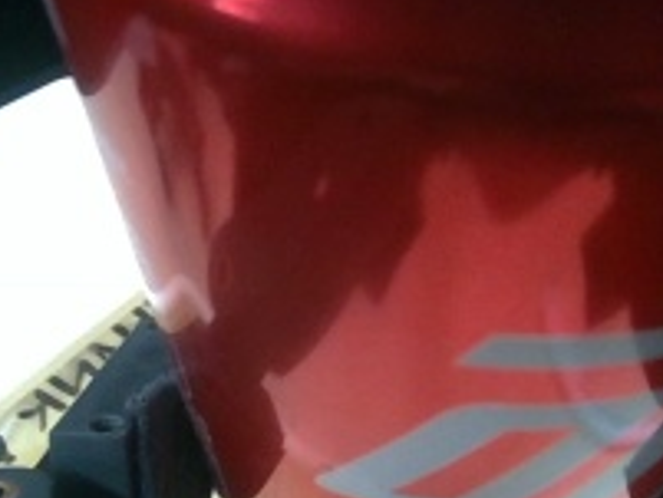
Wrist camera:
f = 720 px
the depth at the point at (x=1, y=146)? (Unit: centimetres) 53.1 cm.
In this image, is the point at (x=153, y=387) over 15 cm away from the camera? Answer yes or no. No.
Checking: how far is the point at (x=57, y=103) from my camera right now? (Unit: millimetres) 572 mm.
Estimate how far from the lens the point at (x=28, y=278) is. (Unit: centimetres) 43.6 cm.
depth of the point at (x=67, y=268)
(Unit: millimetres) 443 mm.
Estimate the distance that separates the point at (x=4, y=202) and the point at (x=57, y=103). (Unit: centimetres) 12.0 cm.
